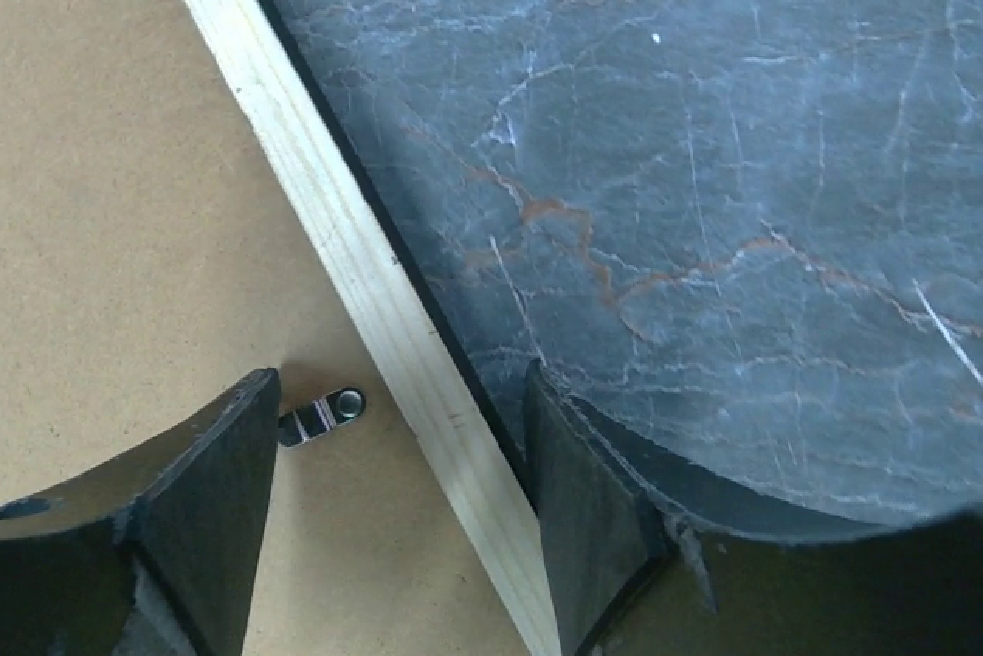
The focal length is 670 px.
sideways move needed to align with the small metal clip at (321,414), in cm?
left: 1.8
